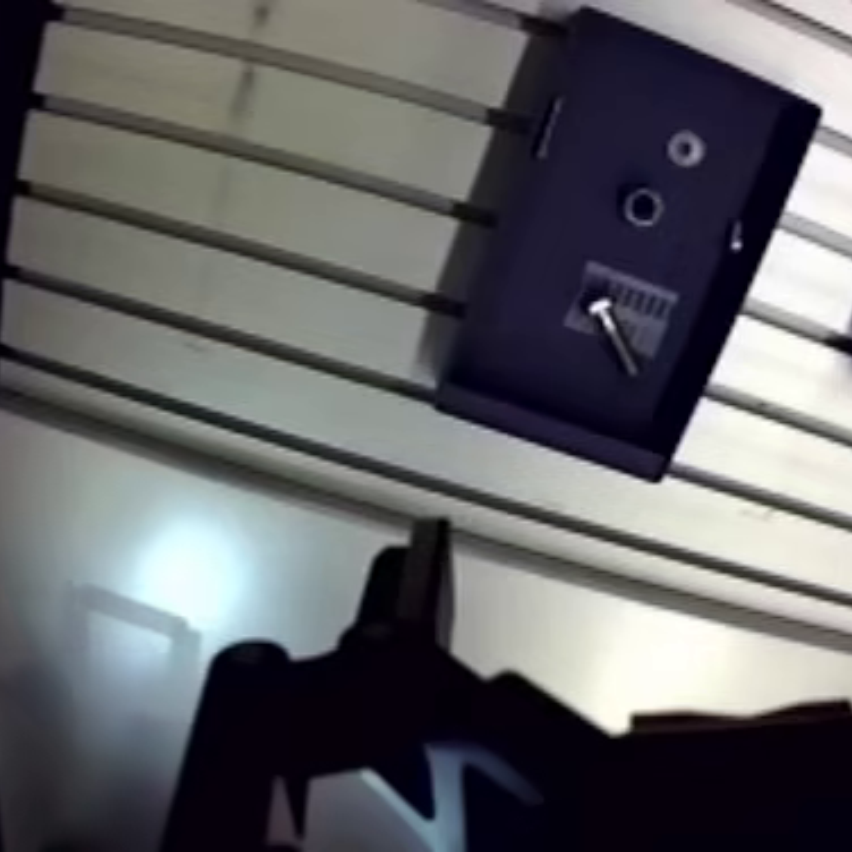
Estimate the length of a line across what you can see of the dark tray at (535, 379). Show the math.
Actual size ≈ 12.4 cm
Edges: (507, 206), (743, 294)
Size in the image = sqrt((743 - 507)^2 + (294 - 206)^2) = 252 px
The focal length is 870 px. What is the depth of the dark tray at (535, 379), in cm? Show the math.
Depth = focal length * actual size / size in the image = 870 * 12.4 / 252 = 42.8 cm
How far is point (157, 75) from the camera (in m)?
0.39
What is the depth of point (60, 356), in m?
0.45
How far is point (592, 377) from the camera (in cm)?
45.1
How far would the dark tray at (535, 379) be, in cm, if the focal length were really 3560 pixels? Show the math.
Depth = focal length * actual size / size in the image = 3560 * 12.4 / 252 = 175.2 cm
